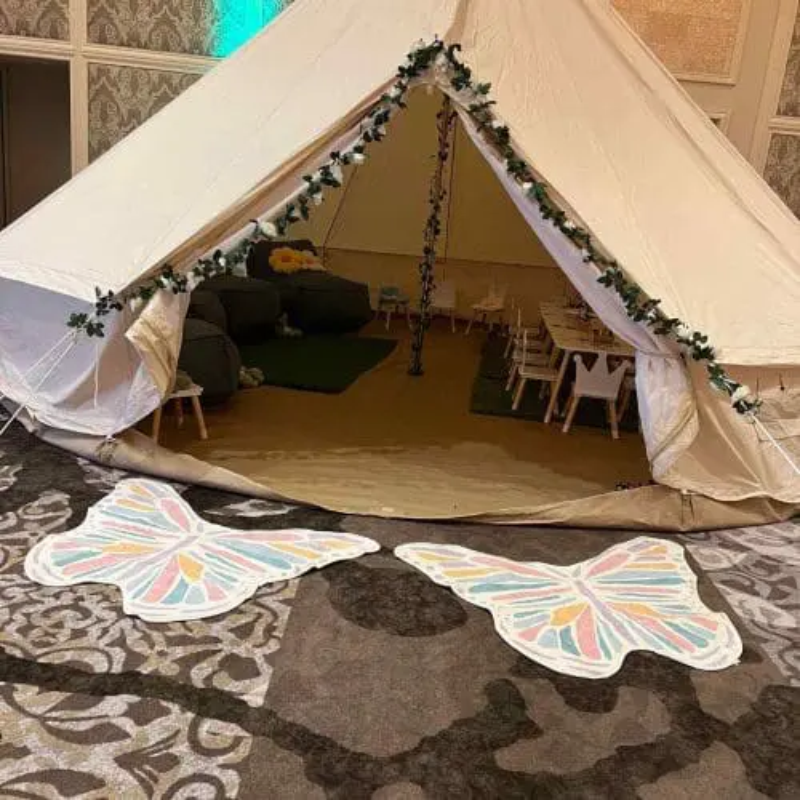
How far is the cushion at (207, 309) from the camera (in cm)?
506.6
